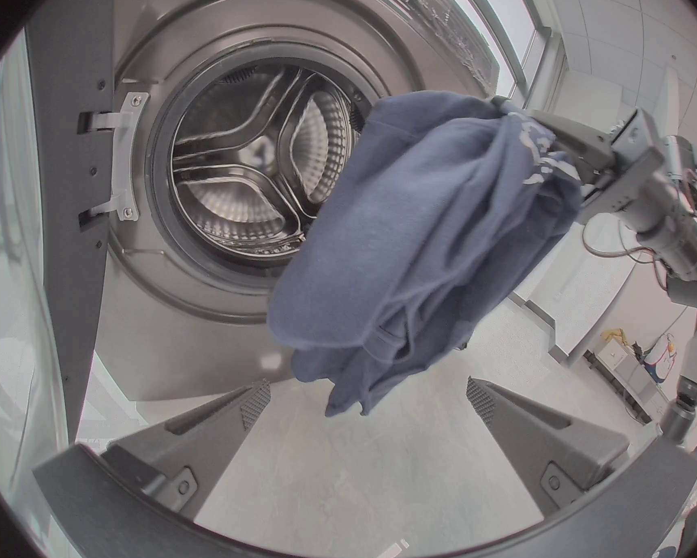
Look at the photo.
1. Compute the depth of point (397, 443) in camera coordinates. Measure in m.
0.445 m
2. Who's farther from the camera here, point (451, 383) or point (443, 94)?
Point (451, 383)
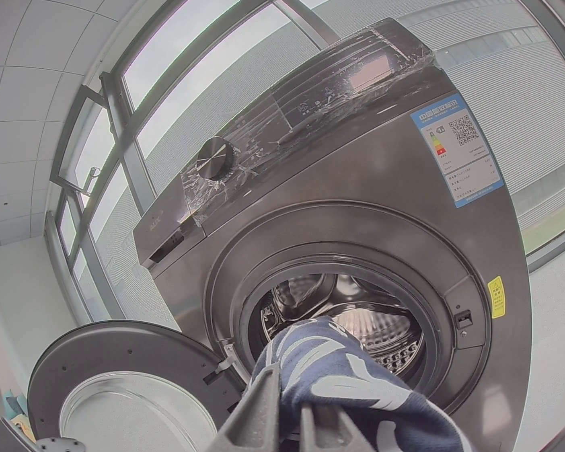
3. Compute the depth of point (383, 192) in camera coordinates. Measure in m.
0.214 m
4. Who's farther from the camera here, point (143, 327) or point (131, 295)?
Point (131, 295)
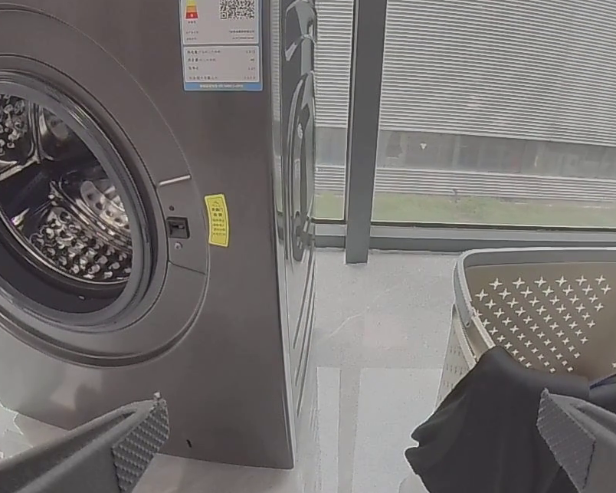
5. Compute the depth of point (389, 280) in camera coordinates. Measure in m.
1.093 m
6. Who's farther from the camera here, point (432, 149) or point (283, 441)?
Point (432, 149)
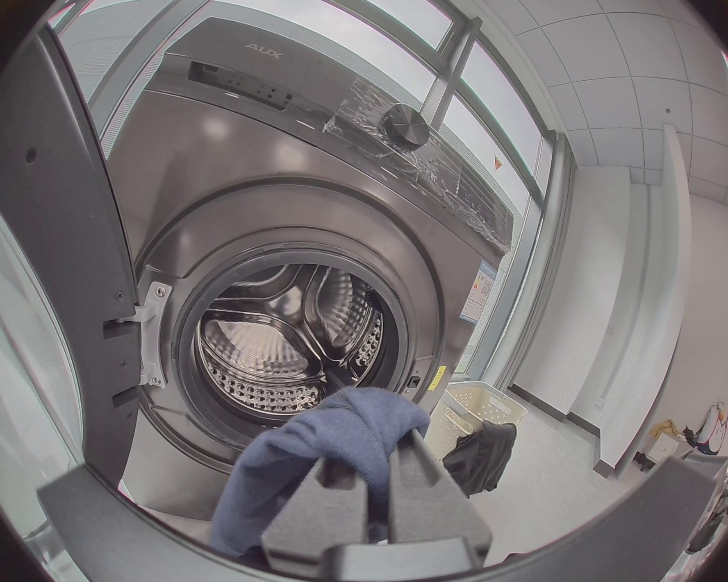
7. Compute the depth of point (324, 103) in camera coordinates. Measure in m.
0.176 m
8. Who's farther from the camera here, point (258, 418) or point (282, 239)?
Point (258, 418)
